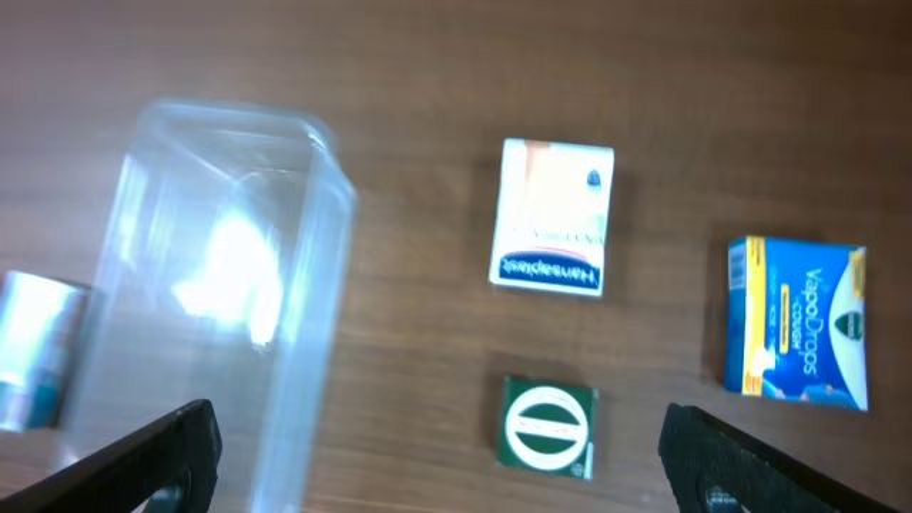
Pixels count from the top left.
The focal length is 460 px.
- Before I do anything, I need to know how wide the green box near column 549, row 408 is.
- 6.5cm
